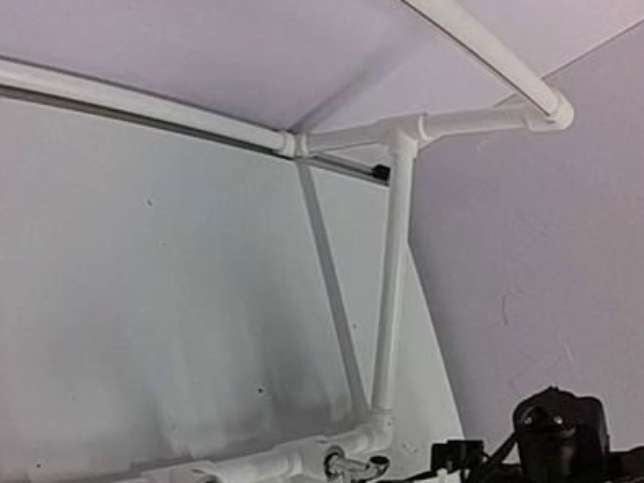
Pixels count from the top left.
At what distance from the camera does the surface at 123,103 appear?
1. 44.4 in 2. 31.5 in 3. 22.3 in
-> 3
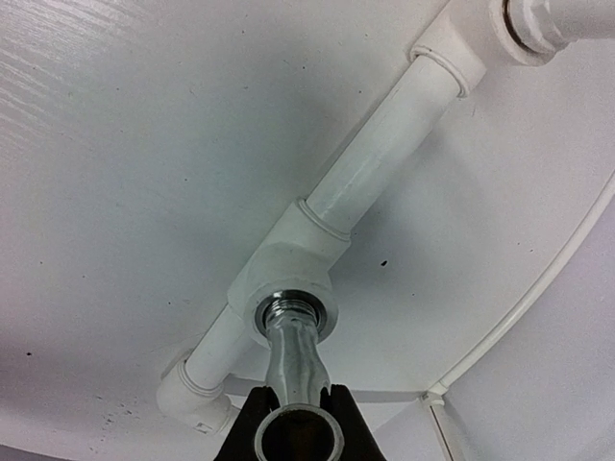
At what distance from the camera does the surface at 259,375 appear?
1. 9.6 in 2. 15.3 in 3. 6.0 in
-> 1
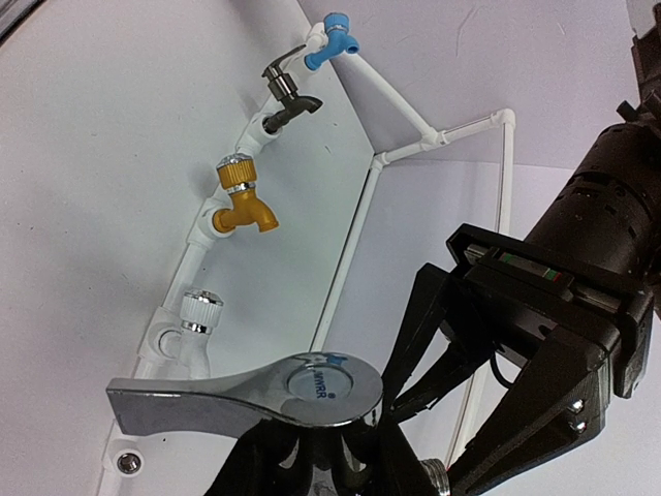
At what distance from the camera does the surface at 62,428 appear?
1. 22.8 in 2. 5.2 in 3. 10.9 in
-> 3
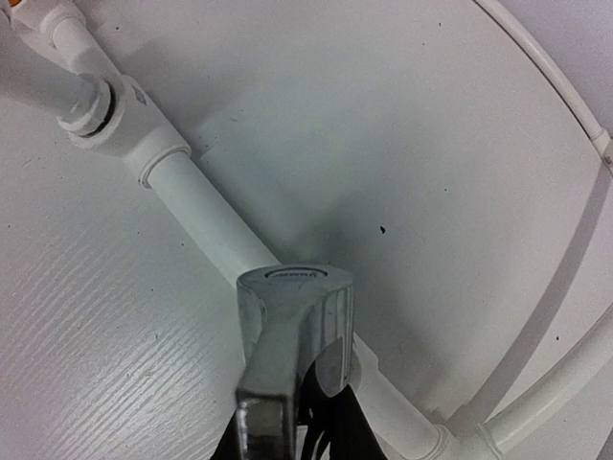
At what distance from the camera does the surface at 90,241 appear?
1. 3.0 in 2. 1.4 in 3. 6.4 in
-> 3
